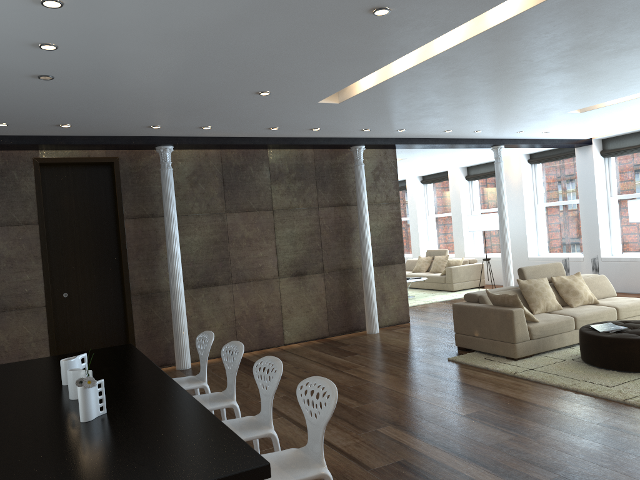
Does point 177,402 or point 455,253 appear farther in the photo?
point 455,253

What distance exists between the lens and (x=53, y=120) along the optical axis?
18.7ft

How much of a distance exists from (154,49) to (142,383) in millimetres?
2291

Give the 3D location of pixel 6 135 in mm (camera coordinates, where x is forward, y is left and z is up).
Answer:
(6208, 3511, 1166)

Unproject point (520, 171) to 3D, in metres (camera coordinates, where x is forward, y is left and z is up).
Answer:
(12.45, -4.51, 1.54)

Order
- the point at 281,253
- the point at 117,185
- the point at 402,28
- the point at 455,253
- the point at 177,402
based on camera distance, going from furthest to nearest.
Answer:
the point at 455,253 → the point at 281,253 → the point at 117,185 → the point at 402,28 → the point at 177,402

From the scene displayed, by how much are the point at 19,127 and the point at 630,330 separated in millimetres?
6695

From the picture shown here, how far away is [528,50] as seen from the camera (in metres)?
4.65

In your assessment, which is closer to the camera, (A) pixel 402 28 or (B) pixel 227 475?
(B) pixel 227 475

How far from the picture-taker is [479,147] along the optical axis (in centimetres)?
982

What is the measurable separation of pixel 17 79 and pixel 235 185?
12.5ft

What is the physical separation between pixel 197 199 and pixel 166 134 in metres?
1.06

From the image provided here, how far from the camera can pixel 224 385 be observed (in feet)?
20.4

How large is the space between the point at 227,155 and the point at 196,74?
3316 mm

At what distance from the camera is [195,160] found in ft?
25.0

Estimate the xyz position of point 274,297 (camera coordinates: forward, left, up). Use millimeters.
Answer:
(8109, 672, -837)

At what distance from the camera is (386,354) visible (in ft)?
23.3

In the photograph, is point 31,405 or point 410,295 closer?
point 31,405

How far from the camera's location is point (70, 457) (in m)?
2.41

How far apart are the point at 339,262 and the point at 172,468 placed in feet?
21.4

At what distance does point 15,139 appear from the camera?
246 inches

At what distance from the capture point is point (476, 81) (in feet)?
18.2

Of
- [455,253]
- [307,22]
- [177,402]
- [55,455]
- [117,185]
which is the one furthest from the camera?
[455,253]
